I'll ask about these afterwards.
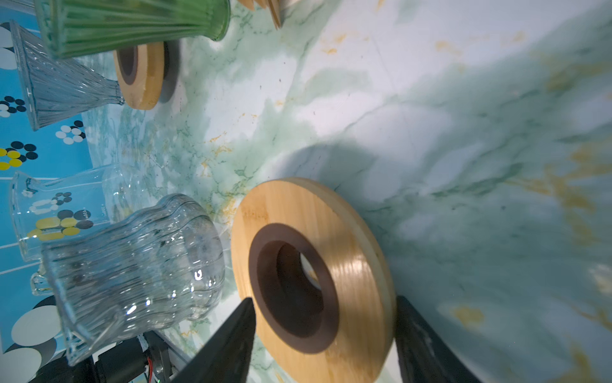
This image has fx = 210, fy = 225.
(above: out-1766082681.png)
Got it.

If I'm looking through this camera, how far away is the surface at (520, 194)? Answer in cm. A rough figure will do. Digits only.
7

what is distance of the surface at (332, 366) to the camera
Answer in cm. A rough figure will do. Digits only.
9

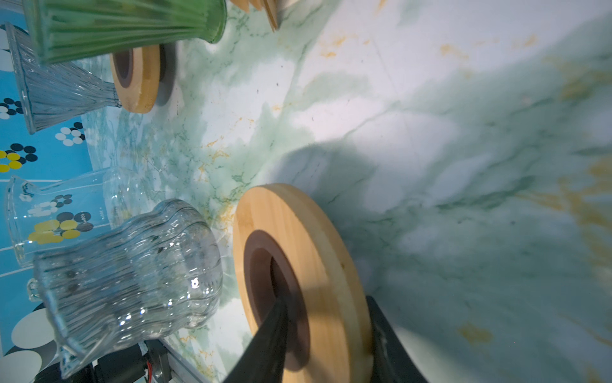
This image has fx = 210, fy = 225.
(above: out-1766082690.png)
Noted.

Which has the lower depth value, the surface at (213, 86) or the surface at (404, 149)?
surface at (404, 149)

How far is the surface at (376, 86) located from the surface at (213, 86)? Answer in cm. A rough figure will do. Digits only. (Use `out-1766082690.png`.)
13

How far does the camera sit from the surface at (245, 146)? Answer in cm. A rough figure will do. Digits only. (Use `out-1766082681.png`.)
15

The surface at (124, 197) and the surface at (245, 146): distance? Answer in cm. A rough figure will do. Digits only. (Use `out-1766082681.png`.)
39

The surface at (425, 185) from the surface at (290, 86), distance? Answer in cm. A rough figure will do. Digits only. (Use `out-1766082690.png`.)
8

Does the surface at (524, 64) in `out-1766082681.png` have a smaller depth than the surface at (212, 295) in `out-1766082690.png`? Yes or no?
Yes

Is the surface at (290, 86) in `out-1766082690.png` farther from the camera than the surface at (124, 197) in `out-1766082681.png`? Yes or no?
No

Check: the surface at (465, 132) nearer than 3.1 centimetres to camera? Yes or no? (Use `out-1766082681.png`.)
No

